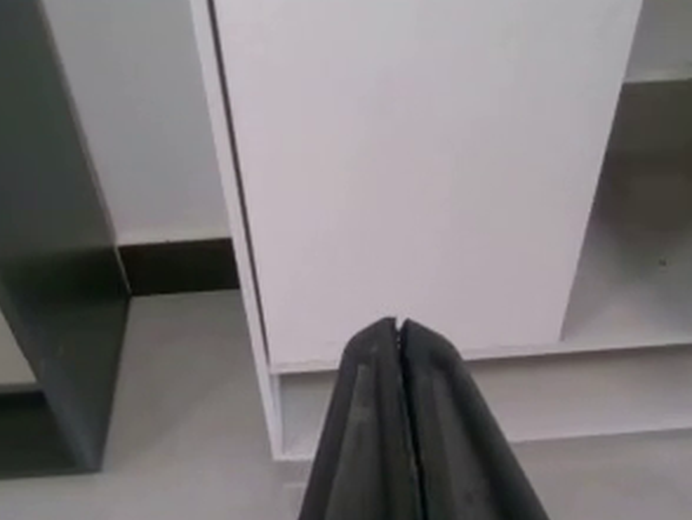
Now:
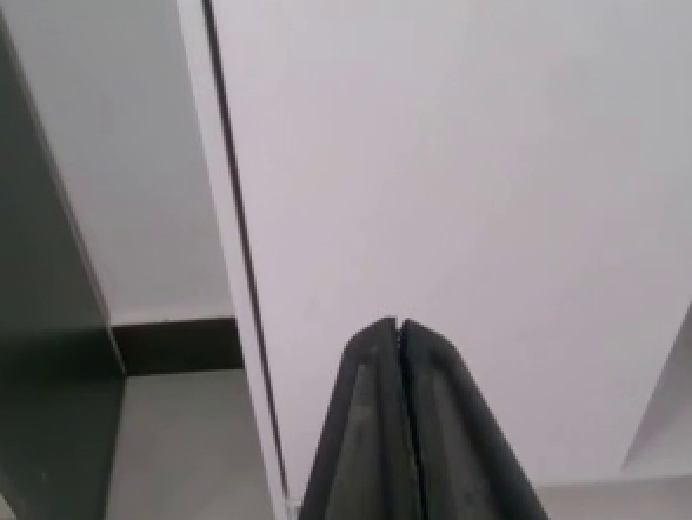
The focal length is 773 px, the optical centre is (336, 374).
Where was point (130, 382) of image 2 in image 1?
[134, 301]
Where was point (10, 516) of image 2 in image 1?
[32, 380]
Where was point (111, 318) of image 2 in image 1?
[118, 238]
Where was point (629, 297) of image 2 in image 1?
[547, 165]
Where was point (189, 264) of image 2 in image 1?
[189, 190]
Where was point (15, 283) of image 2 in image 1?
[37, 181]
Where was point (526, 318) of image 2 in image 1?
[462, 184]
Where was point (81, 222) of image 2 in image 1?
[92, 146]
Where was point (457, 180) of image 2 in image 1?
[396, 52]
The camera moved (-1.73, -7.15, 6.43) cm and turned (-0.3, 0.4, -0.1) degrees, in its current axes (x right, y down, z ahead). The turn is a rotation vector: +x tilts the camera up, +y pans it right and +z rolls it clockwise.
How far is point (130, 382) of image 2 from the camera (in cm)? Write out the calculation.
In image 1: (134, 301)
Lens distortion: small
Without the rotation = (134, 301) rotated by (0.3, -0.4, 0.1) degrees = (128, 296)
Shift in y = 296 - 382 = -86 px
Pixels from centre = 296 - 374 = -78 px
Depth = (focal length × move down - pixels from centre × move ahead) / shift = (773 × (-7.15) - (-78) × 6.43) / (-86) = (-5526.95 - (-501.54)) / (-86) = -5025.41 / (-86) = 58.4 cm
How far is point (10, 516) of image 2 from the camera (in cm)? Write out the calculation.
In image 1: (32, 380)
Lens distortion: small
Without the rotation = (32, 380) rotated by (0.3, -0.4, 0.1) degrees = (26, 375)
Shift in y = 375 - 516 = -141 px
Pixels from centre = 375 - 374 = 1 px
Depth = (focal length × move down - pixels from centre × move ahead) / shift = (773 × (-7.15) - 1 × 6.43) / (-141) = (-5526.95 - 6.43) / (-141) = -5533.38 / (-141) = 39.2 cm
